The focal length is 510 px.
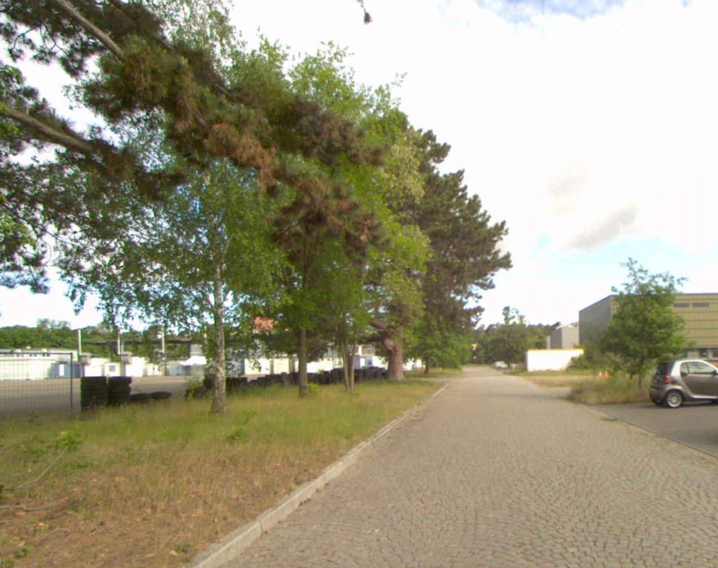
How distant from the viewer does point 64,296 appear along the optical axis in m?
13.1

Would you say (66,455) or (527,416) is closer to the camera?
(66,455)

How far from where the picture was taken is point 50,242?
10.7 m

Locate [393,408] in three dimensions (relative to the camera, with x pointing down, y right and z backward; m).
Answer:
(3.86, 1.19, -15.95)

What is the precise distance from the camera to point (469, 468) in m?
7.66

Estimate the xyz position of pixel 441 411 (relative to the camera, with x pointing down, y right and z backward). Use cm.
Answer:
(440, 298, -1739)

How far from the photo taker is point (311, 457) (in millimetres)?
8177

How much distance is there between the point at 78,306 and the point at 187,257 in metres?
3.06

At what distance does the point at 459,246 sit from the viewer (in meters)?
23.9

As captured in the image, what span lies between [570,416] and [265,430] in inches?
376

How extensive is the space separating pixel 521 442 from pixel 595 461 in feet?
7.44

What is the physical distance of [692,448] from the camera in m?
8.44

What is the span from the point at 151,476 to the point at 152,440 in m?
2.93

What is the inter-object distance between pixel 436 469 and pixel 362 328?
11.4 m

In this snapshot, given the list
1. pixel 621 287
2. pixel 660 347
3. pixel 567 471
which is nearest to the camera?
pixel 567 471

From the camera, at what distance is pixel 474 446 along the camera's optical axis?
965 cm

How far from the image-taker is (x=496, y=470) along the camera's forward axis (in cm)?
730

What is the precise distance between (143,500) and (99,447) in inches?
182

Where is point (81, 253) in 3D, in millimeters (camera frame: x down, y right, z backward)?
(-424, -4670, -10688)

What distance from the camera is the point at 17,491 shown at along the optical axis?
6.07m

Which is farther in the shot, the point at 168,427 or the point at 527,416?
the point at 527,416

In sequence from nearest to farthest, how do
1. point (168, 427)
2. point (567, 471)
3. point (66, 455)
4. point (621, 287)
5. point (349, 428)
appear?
point (567, 471) → point (66, 455) → point (349, 428) → point (168, 427) → point (621, 287)

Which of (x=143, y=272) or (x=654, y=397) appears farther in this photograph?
(x=654, y=397)
